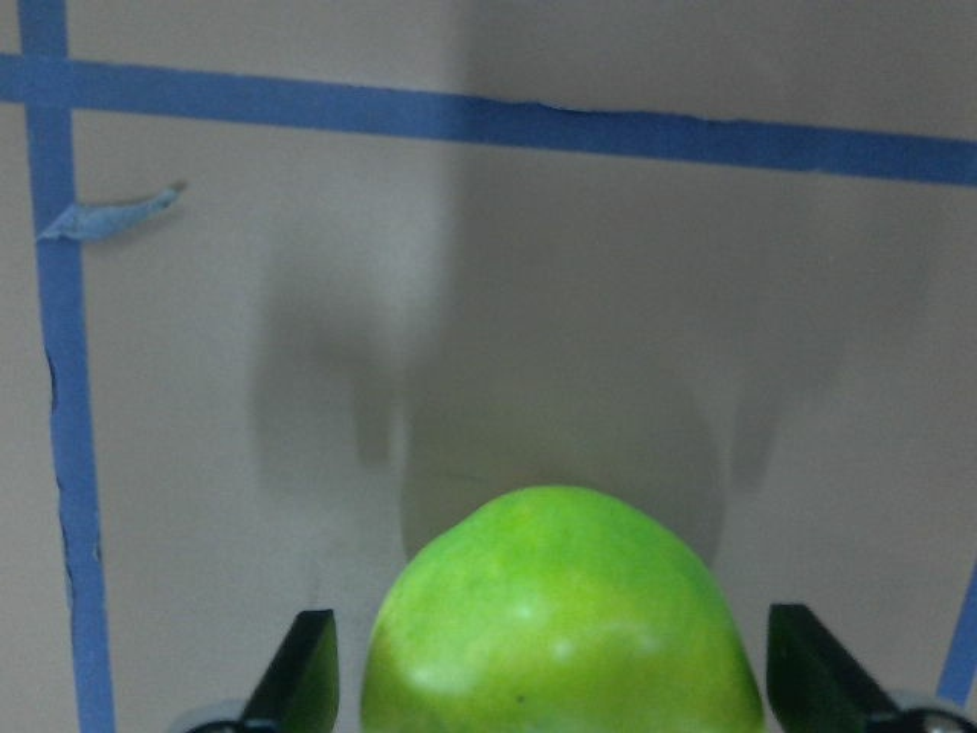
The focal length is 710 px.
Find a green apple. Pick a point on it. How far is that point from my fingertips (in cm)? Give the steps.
Where the fingertips would meet: at (547, 623), depth: about 16.0 cm
Green apple: at (562, 611), depth: about 14.4 cm
Ahead = object depth - fingertip depth = 14.4 - 16.0 = -1.6 cm
Right of the fingertips: about 0.2 cm
Down from the fingertips: about -0.8 cm
Straight-line distance = sqrt(ahead^2 + right^2 + down^2) = sqrt((-1.6)^2 + 0.2^2 + (-0.8)^2) = 1.8 cm
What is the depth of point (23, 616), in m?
0.18
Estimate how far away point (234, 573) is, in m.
0.18
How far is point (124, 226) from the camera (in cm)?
15.6
